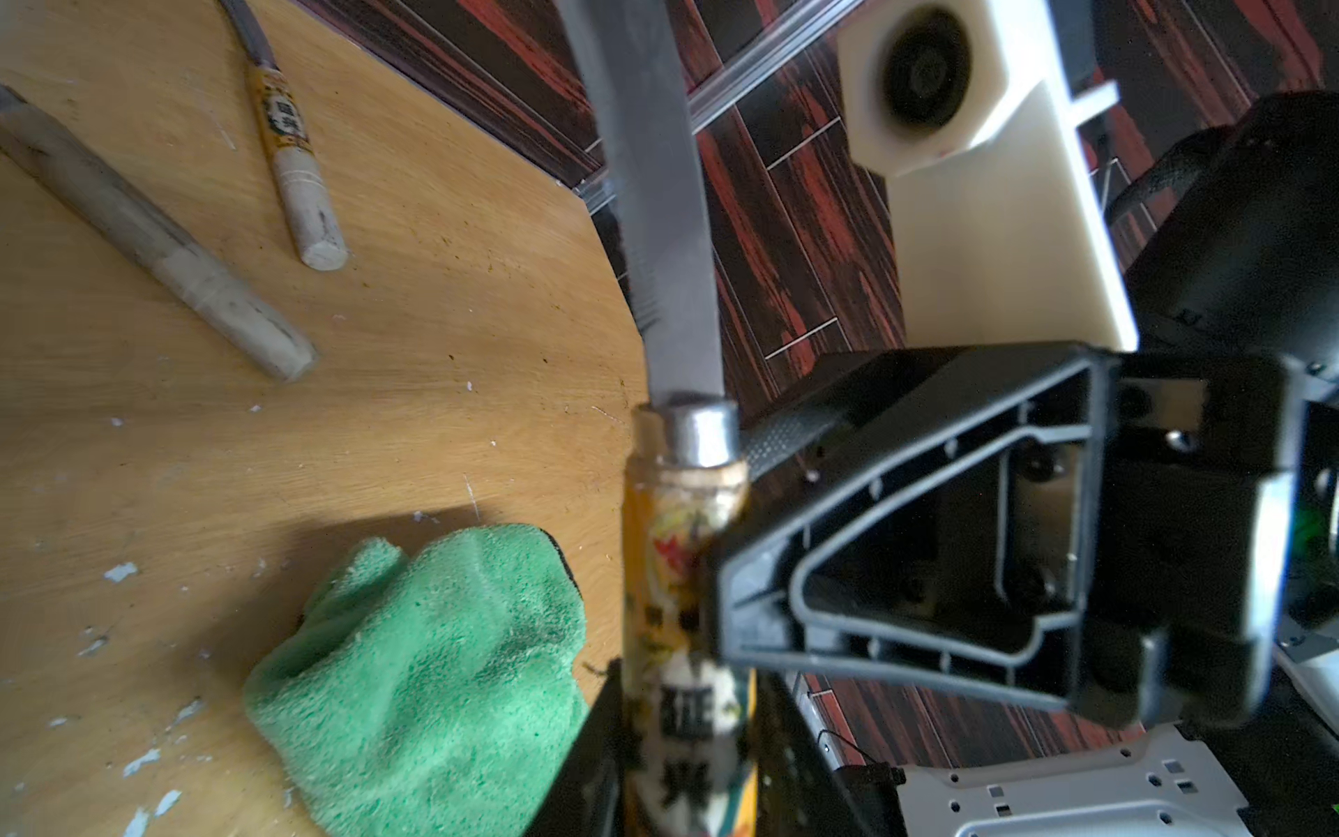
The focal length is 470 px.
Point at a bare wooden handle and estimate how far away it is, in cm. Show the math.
Pixel: (318, 239)
Edge pixels: (261, 66), (328, 270)
Size in the image = sqrt((328 - 261)^2 + (270 - 66)^2) = 215 px
Real size ≈ 13.2 cm
Distance = focal length * real size / size in the image = 470 * 13.2 / 215 = 28.9 cm
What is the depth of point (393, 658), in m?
0.189
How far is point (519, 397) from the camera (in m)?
0.404
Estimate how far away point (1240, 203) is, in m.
0.121
